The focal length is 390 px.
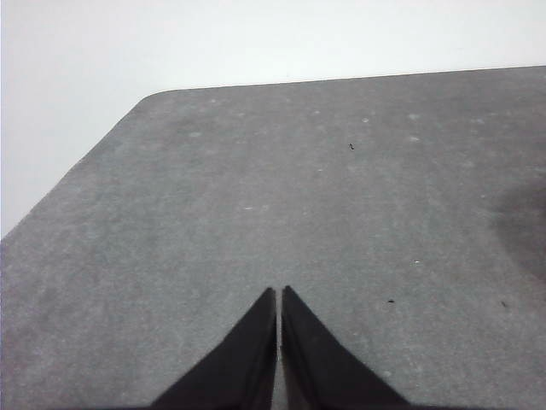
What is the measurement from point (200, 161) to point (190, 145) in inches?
2.11

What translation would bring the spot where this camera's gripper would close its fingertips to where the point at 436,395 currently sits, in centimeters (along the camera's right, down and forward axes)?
(8.4, 7.3, 8.8)

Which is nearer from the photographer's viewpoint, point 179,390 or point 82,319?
point 179,390

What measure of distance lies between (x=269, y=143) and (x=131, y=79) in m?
0.349

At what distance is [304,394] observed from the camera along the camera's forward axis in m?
0.081

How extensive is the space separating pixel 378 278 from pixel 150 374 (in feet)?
0.544

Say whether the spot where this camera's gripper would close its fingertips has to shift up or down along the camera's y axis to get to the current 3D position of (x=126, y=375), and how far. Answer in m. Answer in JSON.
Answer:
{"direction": "down", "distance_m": 0.073}

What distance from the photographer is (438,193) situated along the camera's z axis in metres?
0.371

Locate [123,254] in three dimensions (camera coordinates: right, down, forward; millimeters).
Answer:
(-133, 42, 331)

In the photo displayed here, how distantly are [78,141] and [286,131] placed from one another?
0.463 meters

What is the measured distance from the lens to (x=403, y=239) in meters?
0.319

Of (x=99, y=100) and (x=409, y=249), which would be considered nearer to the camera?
(x=409, y=249)

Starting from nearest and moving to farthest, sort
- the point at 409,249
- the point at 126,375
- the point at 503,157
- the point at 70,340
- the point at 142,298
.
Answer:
the point at 126,375 < the point at 70,340 < the point at 142,298 < the point at 409,249 < the point at 503,157

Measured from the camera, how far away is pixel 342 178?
0.408 metres

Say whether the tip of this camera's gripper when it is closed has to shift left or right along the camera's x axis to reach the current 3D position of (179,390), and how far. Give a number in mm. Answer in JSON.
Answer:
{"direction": "left", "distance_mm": 19}

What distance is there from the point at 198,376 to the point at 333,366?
0.027 m

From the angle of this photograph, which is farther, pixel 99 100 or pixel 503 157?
pixel 99 100

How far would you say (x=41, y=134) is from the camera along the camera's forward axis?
74.9 centimetres

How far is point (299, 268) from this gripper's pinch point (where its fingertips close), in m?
0.179

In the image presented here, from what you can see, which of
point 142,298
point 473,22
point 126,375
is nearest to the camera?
point 126,375

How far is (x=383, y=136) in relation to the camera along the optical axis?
0.485 m

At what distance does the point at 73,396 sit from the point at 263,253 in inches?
6.22

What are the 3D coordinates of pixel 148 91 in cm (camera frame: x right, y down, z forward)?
(-23.6, -20.6, 70.4)

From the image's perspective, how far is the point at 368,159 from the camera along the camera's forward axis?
43.8 centimetres

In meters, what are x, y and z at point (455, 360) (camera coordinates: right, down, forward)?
(0.102, 0.090, 0.227)

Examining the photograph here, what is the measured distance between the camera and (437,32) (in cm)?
64.0

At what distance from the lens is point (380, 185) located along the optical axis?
39.0 cm
